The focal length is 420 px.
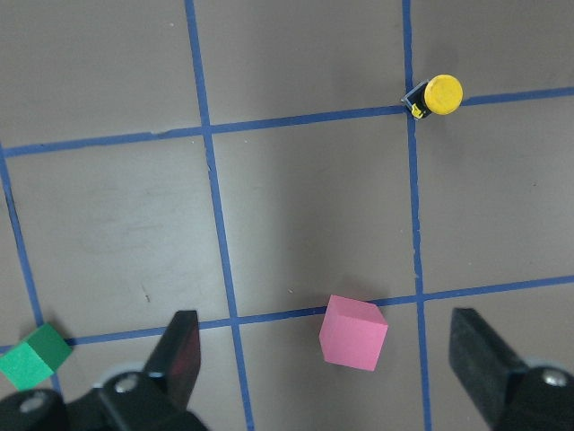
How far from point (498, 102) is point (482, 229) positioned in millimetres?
153

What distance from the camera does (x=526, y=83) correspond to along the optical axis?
491 millimetres

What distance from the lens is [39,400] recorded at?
0.302 ft

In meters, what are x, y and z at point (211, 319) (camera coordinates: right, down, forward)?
(-0.104, 0.132, 0.528)

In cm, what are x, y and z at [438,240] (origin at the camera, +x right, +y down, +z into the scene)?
(17.9, 3.2, 52.2)

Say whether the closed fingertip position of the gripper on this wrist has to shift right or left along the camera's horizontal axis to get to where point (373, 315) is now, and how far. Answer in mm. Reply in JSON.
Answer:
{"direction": "right", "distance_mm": 82}

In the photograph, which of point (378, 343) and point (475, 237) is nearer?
point (378, 343)

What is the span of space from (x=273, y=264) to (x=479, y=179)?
0.272m

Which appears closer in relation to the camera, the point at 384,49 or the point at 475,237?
the point at 384,49

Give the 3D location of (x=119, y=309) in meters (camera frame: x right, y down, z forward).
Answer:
(-0.216, 0.118, 0.520)

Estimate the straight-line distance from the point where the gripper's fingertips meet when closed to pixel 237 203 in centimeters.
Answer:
35.5

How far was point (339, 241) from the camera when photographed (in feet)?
1.695

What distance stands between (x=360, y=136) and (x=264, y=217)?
0.150 m

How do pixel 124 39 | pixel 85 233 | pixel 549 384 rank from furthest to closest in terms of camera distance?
pixel 85 233, pixel 124 39, pixel 549 384

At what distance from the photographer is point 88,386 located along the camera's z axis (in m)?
0.537

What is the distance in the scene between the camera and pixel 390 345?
547 mm

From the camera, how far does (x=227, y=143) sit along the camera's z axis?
19.16 inches

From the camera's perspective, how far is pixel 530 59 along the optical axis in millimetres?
486

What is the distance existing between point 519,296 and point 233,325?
0.371 metres

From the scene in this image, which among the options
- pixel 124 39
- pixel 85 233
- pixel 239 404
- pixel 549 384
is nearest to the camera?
pixel 549 384

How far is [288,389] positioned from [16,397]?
50.0cm

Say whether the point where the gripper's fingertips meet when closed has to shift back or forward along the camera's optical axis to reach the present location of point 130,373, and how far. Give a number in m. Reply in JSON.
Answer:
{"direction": "back", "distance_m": 0.056}

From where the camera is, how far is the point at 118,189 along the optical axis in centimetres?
49.1

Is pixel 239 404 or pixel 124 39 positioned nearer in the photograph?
pixel 124 39

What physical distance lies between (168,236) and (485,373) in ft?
1.442

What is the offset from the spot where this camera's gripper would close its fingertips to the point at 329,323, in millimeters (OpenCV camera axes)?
(31, 92, 341)

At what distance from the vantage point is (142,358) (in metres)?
0.533
